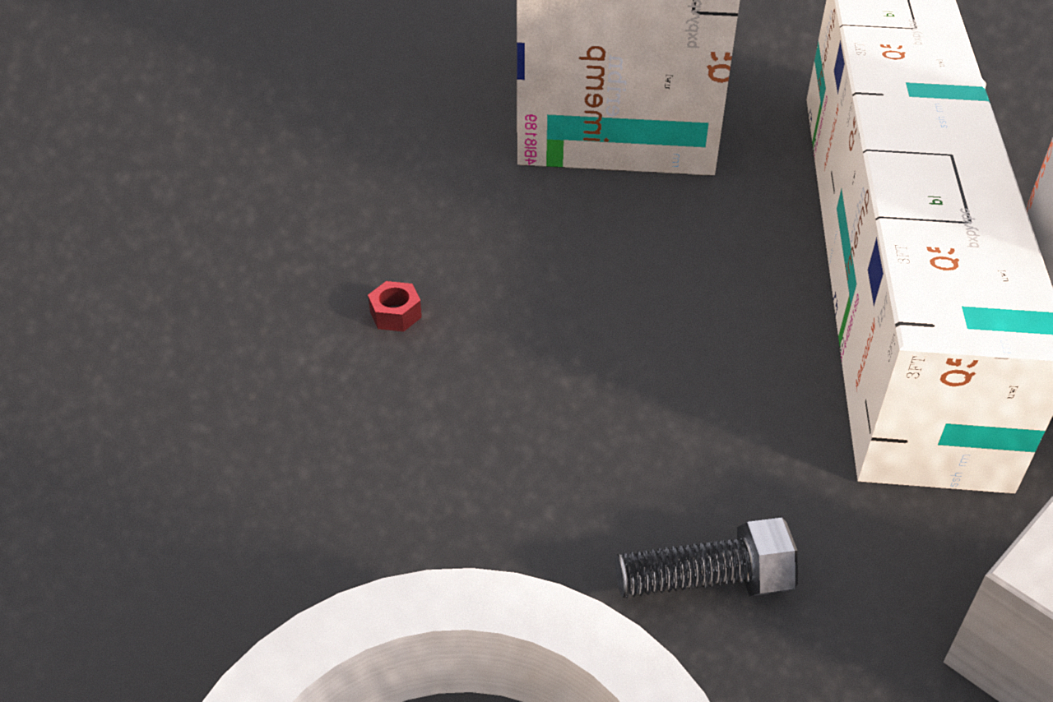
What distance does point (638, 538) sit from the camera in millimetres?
273

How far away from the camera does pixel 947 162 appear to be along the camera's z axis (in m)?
0.301

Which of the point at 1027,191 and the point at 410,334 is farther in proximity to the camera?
the point at 1027,191

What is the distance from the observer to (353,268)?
342 millimetres

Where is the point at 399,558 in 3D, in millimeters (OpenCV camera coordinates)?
(-29, 48, 269)

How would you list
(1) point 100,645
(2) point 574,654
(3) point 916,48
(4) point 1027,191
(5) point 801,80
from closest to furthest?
1. (2) point 574,654
2. (1) point 100,645
3. (3) point 916,48
4. (4) point 1027,191
5. (5) point 801,80

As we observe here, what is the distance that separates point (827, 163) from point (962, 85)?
0.149 feet

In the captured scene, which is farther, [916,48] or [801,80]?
[801,80]

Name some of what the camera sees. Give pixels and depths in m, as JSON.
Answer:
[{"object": "bolt", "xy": [716, 563], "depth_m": 0.255}]

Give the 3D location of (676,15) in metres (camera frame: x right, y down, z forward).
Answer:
(0.043, -0.097, 0.336)

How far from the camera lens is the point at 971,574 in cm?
26.6

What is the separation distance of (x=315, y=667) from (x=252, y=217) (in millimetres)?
176

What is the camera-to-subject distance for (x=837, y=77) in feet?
1.151

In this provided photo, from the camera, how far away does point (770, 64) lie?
424 millimetres

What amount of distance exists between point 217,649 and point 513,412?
0.309ft

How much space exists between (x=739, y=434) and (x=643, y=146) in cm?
11.4

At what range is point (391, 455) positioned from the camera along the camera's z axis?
0.291 meters

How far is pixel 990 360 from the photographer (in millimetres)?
252
